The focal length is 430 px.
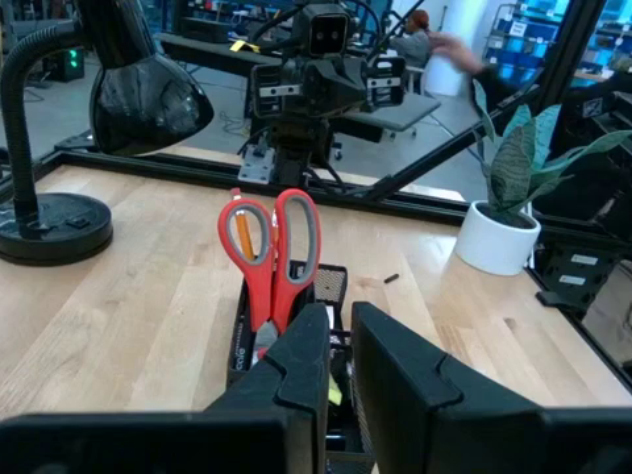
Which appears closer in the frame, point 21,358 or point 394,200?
point 21,358

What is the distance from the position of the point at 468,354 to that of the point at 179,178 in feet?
1.613

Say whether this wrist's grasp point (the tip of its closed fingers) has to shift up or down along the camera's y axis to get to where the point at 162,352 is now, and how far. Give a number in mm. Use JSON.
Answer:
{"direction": "down", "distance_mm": 79}

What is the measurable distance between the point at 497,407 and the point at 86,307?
1.353 feet

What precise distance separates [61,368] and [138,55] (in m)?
0.277

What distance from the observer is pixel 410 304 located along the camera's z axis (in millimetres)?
495

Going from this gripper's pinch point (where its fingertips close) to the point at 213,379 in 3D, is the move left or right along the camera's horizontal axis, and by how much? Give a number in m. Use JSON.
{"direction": "left", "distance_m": 0.089}

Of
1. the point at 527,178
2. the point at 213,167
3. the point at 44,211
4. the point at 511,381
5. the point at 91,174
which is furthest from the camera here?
the point at 213,167

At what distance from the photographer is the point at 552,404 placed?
39.5 centimetres

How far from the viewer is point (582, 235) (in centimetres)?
74.1

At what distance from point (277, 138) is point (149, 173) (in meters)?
0.212

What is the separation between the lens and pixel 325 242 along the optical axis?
586mm

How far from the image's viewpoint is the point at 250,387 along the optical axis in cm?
6.4

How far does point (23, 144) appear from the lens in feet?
1.409

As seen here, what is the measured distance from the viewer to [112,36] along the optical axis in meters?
0.365

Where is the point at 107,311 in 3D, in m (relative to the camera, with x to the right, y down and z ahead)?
(-0.197, 0.070, 0.391)

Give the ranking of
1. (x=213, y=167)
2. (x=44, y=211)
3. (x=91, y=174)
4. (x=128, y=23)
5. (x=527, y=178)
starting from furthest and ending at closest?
(x=213, y=167) > (x=91, y=174) > (x=527, y=178) > (x=44, y=211) > (x=128, y=23)

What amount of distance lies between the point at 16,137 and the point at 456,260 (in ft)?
1.835

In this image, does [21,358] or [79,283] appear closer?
[21,358]

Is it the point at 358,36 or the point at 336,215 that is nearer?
the point at 358,36

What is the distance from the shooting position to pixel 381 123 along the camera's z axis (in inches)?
41.84

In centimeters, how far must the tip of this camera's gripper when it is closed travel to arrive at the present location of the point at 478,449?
6.4

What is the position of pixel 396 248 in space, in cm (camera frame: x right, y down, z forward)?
(11.4, 1.6, 61.4)

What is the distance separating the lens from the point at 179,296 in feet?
1.409

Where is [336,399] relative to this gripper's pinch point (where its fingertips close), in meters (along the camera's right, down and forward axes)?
(0.010, 0.103, 0.214)

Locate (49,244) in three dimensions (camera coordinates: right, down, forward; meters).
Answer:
(-0.274, 0.007, 0.422)

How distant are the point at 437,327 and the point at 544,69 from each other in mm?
412
